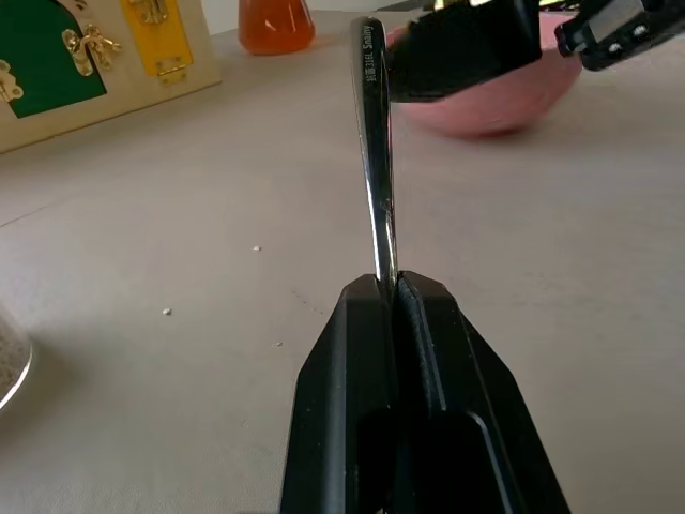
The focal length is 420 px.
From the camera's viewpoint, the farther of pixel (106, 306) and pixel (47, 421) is pixel (106, 306).
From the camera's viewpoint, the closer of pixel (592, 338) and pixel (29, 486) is pixel (29, 486).
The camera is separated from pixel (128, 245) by 209 mm.
